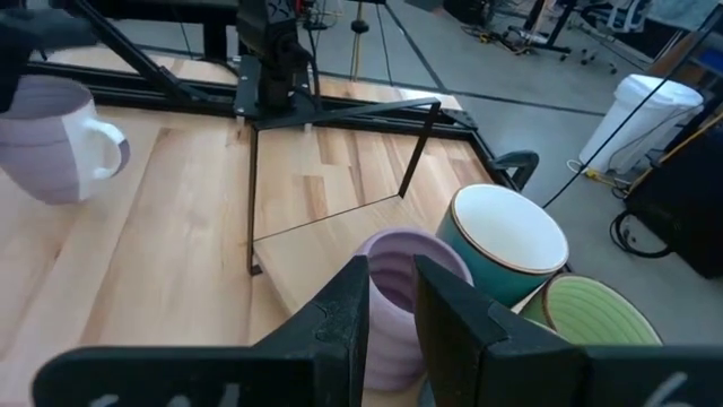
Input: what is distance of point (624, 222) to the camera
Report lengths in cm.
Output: 204.1 centimeters
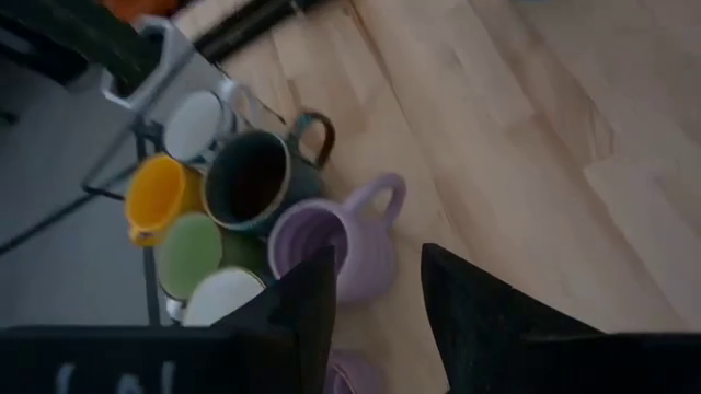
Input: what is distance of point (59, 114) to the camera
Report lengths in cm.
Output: 248.4 centimeters
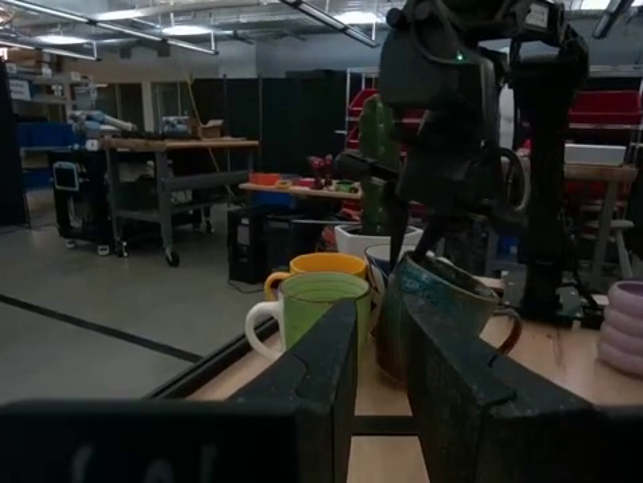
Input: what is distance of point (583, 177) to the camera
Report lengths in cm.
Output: 222.0 centimeters
